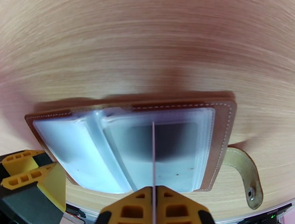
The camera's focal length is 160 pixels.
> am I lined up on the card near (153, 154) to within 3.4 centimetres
yes
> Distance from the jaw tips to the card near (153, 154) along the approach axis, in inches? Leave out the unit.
0.6
